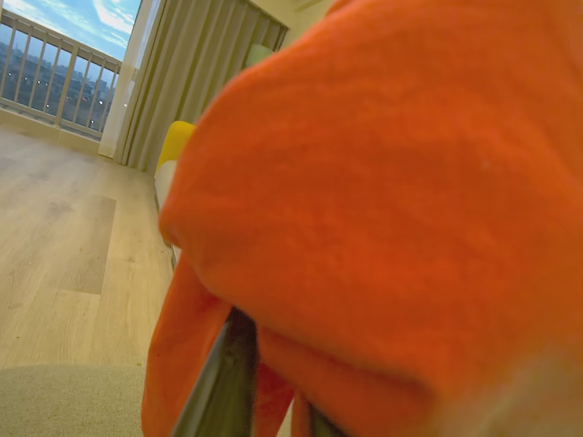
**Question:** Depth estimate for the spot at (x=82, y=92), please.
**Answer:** 301.0 centimetres.

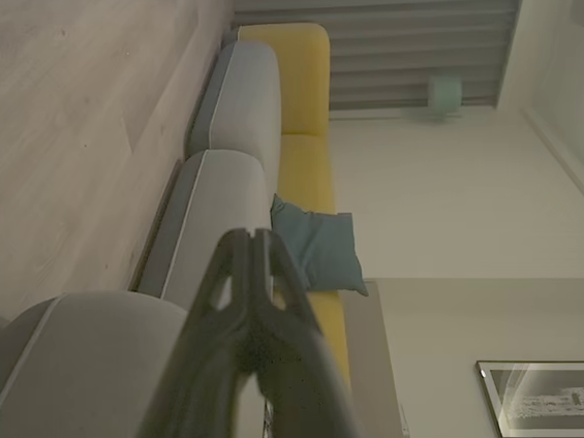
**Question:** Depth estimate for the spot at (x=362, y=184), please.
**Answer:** 339.5 centimetres.

